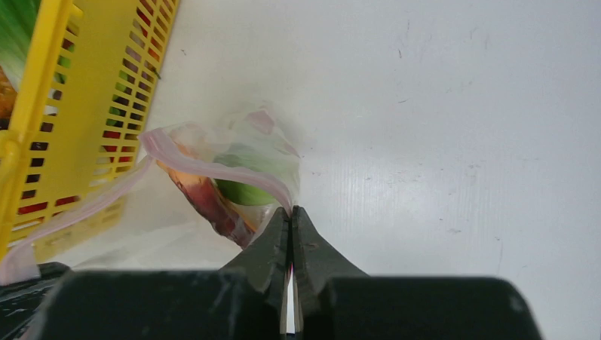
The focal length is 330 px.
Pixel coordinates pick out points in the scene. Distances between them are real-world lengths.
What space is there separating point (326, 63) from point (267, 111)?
111 millimetres

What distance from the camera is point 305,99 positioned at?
1.566 ft

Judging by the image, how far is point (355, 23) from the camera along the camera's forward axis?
0.476 metres

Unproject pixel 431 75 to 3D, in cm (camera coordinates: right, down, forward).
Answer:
(18.7, -13.5, 46.9)

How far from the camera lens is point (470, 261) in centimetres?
46.0

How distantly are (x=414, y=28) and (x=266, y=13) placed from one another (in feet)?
0.708

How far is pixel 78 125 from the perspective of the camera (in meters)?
0.333

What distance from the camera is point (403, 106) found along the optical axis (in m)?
0.470

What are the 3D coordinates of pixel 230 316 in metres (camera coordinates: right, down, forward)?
(-0.007, 0.014, 0.032)

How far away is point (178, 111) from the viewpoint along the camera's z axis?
19.16 inches

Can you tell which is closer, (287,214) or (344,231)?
(287,214)

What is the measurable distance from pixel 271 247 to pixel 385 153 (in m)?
0.400

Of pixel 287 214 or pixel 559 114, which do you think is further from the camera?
pixel 559 114

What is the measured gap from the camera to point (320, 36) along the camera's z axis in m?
0.478

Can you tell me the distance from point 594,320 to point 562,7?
1.423 feet

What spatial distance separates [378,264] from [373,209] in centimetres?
8.0

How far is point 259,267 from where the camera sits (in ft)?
0.262

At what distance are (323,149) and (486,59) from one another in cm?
26.2

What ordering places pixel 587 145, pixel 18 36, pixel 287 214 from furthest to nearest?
1. pixel 587 145
2. pixel 18 36
3. pixel 287 214

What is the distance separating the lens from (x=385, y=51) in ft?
1.550

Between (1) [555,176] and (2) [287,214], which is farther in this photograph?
(1) [555,176]

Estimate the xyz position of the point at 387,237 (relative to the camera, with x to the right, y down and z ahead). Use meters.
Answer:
(0.124, 0.096, 0.468)

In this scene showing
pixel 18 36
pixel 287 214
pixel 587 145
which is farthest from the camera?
pixel 587 145
